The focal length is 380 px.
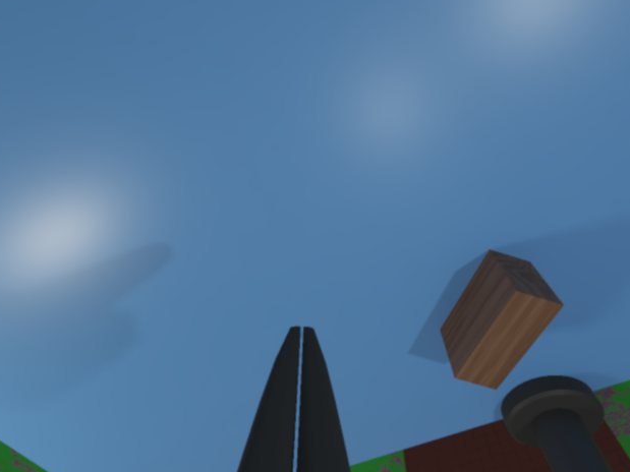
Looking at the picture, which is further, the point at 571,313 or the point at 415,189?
the point at 571,313

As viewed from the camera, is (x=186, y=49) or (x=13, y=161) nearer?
(x=186, y=49)

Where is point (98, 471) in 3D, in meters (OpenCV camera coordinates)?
(-0.302, 0.329, 0.527)

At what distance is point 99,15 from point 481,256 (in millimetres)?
335

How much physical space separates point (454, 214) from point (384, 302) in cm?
10.3

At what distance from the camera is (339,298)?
0.35m

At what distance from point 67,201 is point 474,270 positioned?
353mm

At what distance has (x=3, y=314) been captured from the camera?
396mm

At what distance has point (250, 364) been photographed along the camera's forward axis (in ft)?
1.32

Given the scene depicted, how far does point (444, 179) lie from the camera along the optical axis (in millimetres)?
290

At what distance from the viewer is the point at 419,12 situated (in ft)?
0.79

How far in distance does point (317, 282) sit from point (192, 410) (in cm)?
24.2

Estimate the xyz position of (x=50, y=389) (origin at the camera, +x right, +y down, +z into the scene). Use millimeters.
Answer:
(-314, 182, 449)

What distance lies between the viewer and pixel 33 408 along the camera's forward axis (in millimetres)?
470

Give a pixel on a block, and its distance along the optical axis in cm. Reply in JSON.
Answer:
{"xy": [498, 319], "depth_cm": 27.8}

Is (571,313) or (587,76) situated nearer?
(587,76)

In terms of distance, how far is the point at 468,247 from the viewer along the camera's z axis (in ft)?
1.04

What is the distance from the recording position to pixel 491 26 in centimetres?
24.1
